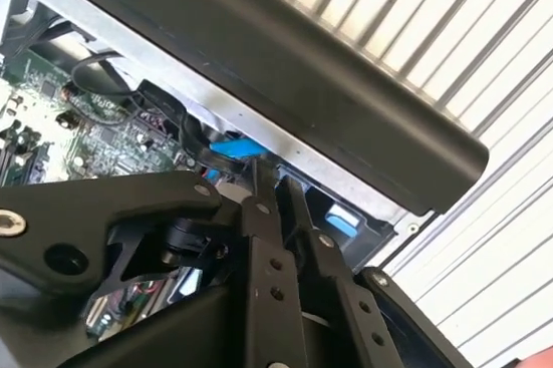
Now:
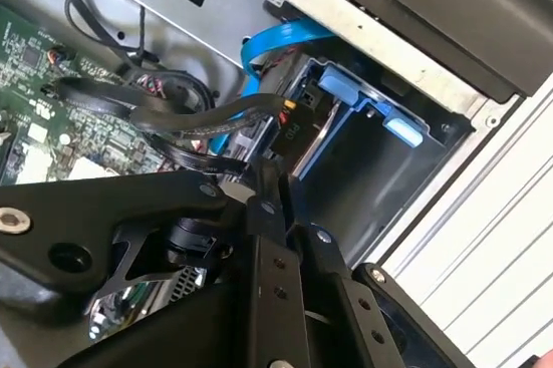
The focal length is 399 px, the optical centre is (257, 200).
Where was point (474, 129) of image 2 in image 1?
[396, 233]
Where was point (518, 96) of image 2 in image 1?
[433, 212]
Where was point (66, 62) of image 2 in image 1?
[79, 96]
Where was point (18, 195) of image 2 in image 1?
on the gripper
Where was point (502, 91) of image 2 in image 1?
[419, 207]
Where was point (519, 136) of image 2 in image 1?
[494, 180]
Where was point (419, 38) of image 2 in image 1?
[347, 164]
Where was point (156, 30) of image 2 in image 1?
hidden
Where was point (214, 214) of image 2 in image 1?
on the gripper
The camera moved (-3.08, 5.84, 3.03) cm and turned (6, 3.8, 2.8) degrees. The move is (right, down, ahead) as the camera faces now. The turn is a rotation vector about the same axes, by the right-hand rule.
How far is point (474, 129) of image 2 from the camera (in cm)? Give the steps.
In image 1: (396, 233)
Lens distortion: small
With the camera's turn undone = (396, 233) rotated by (-6, -3.8, -2.8) degrees = (371, 268)
Shift in y = 268 - 129 = 139 px
Pixels from centre = 268 - 200 = 68 px
Depth = (focal length · move down - pixels from centre · move ahead) / shift = (399 · 5.84 - 68 · 3.03) / 139 = (2330.16 - 206.04) / 139 = 2124.12 / 139 = 15.3 cm
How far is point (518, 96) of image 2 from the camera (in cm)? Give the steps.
In image 1: (433, 212)
Lens distortion: small
With the camera's turn undone = (433, 212) rotated by (-6, -3.8, -2.8) degrees = (405, 245)
Shift in y = 245 - 96 = 149 px
Pixels from centre = 245 - 200 = 45 px
Depth = (focal length · move down - pixels from centre · move ahead) / shift = (399 · 5.84 - 45 · 3.03) / 149 = (2330.16 - 136.35) / 149 = 2193.81 / 149 = 14.7 cm
